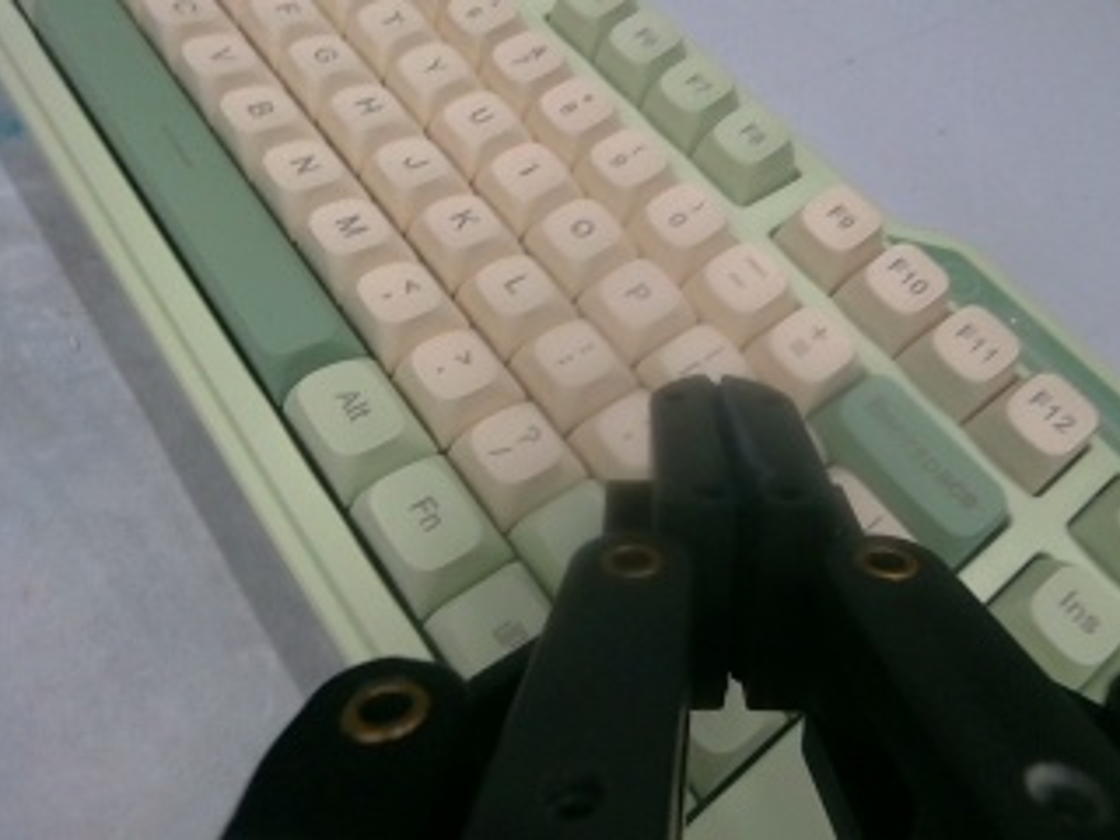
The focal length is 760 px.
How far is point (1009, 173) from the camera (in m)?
0.244
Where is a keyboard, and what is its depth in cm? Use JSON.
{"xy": [460, 215], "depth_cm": 15.1}
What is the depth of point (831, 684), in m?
0.071
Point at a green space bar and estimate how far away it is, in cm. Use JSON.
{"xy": [274, 309], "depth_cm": 13.5}
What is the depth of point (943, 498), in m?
0.133
